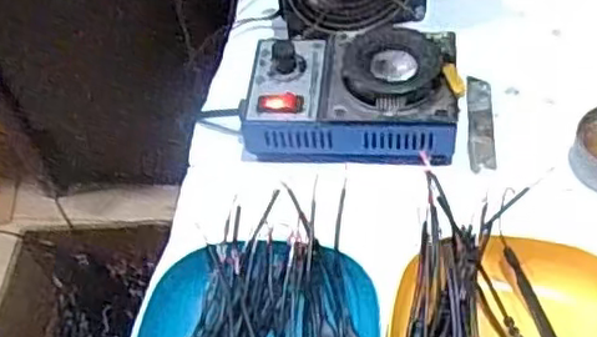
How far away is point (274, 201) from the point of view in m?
0.488

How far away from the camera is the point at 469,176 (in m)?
0.535

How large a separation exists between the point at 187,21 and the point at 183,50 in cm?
3.6

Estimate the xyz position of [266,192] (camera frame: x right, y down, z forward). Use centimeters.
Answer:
(-2.0, 1.5, 49.0)

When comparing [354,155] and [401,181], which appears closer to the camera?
[401,181]

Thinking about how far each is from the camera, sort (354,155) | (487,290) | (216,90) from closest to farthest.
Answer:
(487,290), (354,155), (216,90)

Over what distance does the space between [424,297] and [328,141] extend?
0.448 ft

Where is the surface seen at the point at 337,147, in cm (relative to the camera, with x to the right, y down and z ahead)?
(2.7, -1.4, 54.2)

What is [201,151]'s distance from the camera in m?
0.581

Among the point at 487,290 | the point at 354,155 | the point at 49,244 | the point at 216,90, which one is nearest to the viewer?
the point at 487,290

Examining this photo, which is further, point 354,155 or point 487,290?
point 354,155

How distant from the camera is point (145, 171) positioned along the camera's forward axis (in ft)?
3.346

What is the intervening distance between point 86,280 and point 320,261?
0.497 m

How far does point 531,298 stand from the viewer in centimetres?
46.2

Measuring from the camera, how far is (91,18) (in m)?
0.868

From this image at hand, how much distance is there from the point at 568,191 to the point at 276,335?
0.738 ft

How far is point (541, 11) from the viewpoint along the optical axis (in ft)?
2.133

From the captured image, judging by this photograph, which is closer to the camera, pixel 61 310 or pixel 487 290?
pixel 487 290

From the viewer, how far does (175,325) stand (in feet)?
1.527

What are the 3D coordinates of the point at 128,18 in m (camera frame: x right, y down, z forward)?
(-0.191, -0.169, 0.890)

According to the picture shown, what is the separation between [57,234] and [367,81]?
47.3cm

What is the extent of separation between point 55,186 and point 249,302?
823 millimetres

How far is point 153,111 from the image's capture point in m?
0.953
